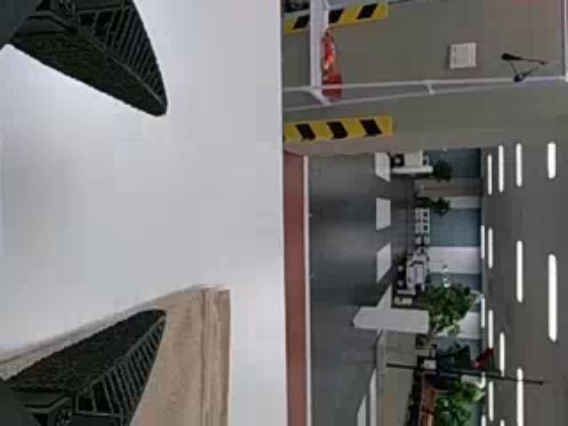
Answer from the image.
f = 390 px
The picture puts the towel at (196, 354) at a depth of 0.38 meters.
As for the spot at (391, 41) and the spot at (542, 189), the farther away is the spot at (542, 189).
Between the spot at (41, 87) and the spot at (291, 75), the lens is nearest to the spot at (41, 87).
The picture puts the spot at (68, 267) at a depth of 0.27 meters.
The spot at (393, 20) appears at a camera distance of 2.02 meters.
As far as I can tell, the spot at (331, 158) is 3.92 meters from the camera.
